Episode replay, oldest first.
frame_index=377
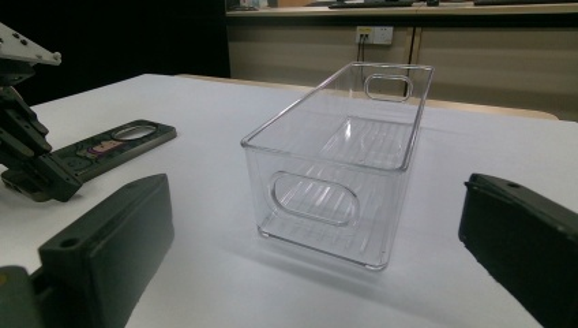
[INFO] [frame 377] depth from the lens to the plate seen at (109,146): 0.334 m.
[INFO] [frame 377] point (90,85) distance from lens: 0.894 m.
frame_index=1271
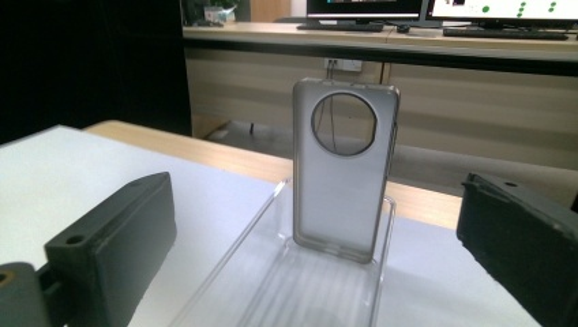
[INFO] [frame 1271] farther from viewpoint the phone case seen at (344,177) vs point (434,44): Point (434,44).
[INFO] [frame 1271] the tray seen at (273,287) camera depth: 0.256 m.
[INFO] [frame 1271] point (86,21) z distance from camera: 0.915 m.
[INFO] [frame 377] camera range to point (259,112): 0.433 m.
